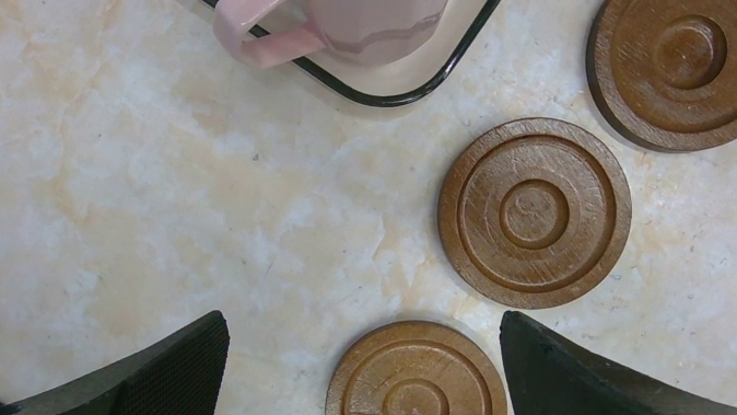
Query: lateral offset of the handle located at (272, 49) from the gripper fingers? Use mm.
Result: Maybe 42 mm to the left.
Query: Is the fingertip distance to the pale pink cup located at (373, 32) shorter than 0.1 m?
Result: Nope
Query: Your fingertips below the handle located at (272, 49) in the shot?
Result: Yep.
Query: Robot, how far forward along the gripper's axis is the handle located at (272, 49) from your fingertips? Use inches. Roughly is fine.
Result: 5 in more.
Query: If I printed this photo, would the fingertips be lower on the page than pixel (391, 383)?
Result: Nope.
